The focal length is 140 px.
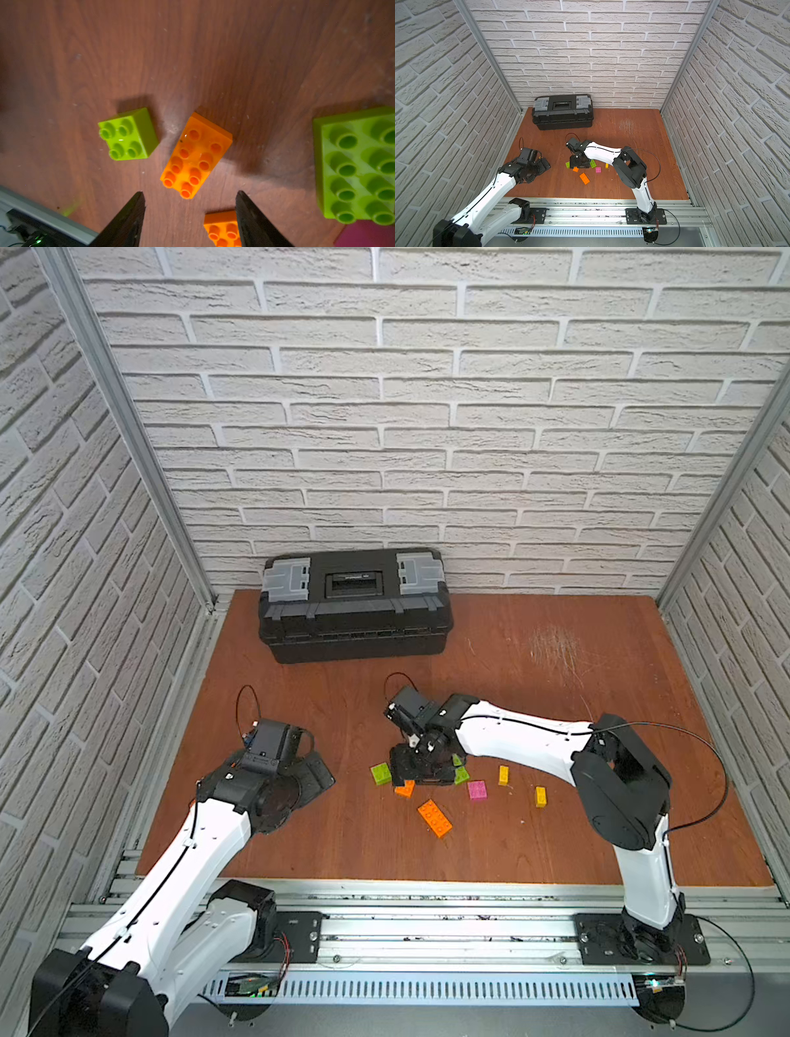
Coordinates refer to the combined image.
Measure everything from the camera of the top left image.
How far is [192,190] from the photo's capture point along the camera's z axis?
0.109 m

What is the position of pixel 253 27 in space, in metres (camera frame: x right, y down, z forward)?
(0.033, -0.047, 0.075)

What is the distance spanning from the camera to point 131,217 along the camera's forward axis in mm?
76

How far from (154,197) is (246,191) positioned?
0.093 metres

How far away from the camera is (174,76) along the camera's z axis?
0.096m

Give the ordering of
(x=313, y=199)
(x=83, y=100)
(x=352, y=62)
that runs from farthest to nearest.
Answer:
(x=83, y=100) → (x=313, y=199) → (x=352, y=62)

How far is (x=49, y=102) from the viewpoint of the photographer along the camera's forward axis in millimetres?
141

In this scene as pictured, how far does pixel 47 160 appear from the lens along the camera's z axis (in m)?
0.178

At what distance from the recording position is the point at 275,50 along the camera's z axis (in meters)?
0.076

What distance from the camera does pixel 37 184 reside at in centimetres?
20.6

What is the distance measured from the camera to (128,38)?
9.6 cm

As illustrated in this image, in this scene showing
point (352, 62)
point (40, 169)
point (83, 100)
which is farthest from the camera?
point (40, 169)

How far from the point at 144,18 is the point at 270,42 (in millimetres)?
77

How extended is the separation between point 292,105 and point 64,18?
0.567ft

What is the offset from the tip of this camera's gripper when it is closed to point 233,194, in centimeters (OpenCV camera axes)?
(3.4, 0.6, 2.0)

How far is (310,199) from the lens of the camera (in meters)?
0.099

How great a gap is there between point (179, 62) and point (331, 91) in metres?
0.089

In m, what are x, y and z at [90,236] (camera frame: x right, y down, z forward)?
(-0.167, 0.178, 0.228)

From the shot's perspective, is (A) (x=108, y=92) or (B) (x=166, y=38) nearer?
(B) (x=166, y=38)

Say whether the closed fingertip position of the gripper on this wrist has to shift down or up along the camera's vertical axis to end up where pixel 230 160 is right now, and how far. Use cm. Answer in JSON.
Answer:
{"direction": "up", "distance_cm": 2.3}

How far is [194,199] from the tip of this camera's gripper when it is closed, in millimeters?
39

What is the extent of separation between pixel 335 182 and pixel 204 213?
0.102 meters

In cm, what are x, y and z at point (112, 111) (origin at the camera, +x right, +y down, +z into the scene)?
(-6.9, -0.8, 12.2)

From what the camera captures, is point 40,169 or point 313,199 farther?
point 40,169

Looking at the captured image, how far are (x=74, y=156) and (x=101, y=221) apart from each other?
101mm

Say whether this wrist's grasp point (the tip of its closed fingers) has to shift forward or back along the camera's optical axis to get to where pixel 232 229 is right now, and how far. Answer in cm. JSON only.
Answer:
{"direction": "forward", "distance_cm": 1.8}

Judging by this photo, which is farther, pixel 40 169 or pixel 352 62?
pixel 40 169
